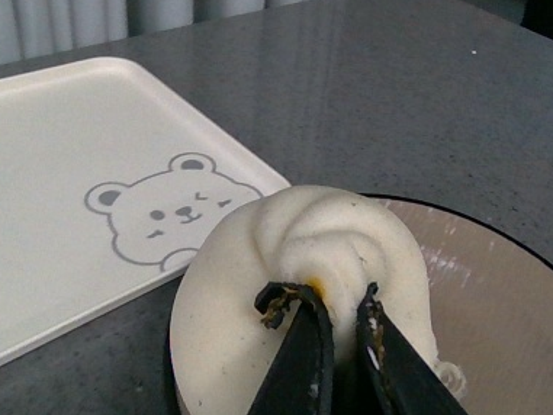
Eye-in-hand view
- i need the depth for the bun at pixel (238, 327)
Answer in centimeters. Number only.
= 10.8
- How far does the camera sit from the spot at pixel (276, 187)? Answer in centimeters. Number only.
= 42.5
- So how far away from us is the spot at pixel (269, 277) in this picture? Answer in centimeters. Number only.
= 10.8
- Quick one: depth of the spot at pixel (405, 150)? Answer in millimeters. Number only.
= 498
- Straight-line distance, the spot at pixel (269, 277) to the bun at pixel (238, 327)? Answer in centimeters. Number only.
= 1.1
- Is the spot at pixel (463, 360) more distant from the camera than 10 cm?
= Yes
